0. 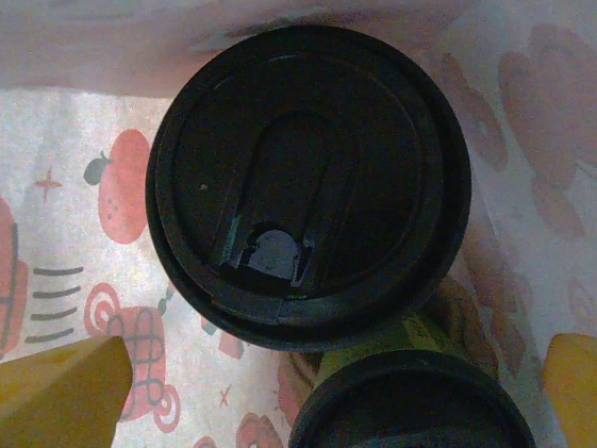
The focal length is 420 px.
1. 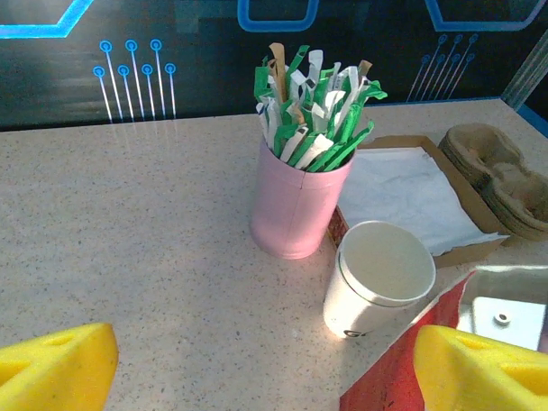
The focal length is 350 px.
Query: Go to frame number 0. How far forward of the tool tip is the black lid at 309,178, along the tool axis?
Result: Along where the gripper points, the separation between its tips and the black lid at 309,178 is 0.024 m.
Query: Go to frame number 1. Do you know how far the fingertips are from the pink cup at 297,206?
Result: The separation between the fingertips and the pink cup at 297,206 measures 0.295 m.
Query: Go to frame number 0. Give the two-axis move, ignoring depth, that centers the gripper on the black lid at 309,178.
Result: The end effector points straight at the black lid at 309,178 after shifting 0.007 m to the left and 0.033 m up.
